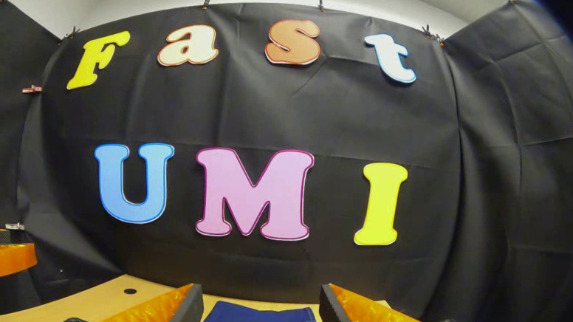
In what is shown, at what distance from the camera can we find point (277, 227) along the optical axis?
69.0cm

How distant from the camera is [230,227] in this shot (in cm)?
68.8

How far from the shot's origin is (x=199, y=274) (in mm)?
689

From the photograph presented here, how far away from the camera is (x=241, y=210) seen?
69.0 centimetres

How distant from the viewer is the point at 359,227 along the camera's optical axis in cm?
70.6

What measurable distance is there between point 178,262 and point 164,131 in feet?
1.692

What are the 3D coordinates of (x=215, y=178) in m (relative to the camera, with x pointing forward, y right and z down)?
(0.696, -0.215, 0.059)

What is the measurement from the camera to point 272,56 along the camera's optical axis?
0.762m

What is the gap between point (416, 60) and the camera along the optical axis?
0.811m

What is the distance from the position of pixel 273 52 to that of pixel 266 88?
180mm

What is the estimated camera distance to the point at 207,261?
0.686 metres

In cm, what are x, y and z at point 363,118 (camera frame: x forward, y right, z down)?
(74.8, 25.8, -16.3)

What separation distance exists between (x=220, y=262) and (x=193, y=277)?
139 mm

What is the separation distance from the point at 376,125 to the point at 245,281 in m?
0.742

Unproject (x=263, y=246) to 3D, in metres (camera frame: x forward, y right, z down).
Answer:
(0.691, -0.067, 0.302)

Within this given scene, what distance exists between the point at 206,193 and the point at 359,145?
20.17 inches

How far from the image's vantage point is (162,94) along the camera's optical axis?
71.0cm

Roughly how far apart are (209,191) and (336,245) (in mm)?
447
